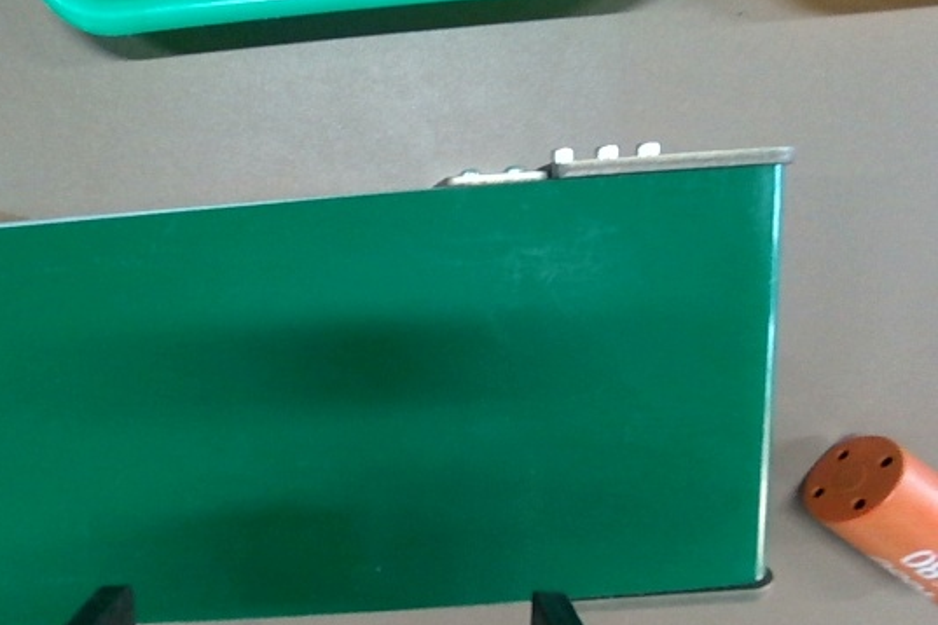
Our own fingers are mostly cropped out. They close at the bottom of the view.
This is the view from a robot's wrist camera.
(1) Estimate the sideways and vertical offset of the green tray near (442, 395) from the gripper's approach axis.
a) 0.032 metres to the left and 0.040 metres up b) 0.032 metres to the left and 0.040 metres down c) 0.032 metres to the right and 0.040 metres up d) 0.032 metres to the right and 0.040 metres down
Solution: c) 0.032 metres to the right and 0.040 metres up
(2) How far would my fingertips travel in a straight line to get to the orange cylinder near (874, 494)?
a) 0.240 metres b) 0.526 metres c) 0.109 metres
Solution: a) 0.240 metres
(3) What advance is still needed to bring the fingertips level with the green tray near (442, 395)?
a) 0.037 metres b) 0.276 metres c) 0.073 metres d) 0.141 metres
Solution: c) 0.073 metres
